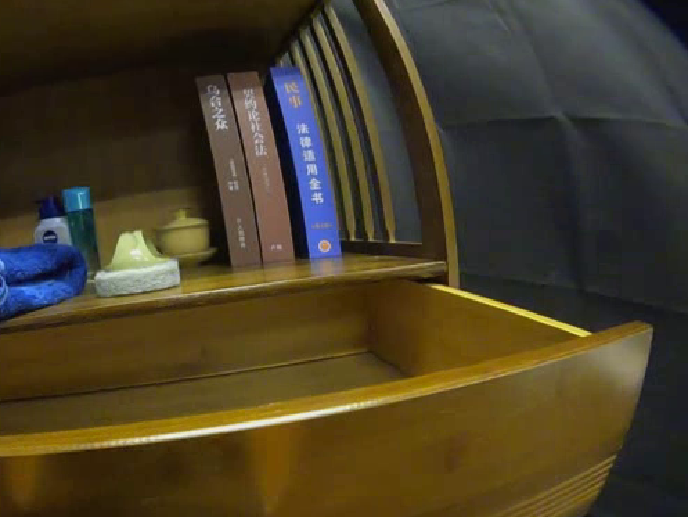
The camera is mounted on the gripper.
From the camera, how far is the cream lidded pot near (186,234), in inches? 21.5 in.
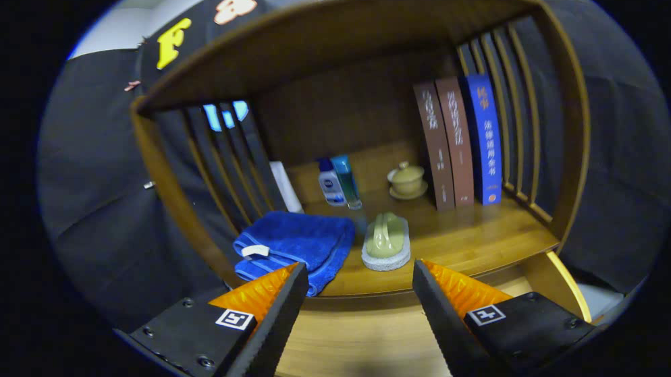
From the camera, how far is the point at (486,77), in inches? 9.3 in.
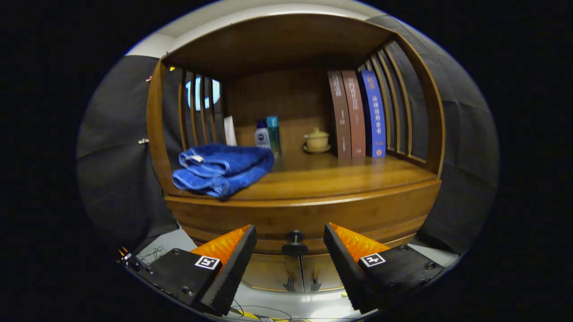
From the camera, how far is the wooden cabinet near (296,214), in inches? 7.0 in.
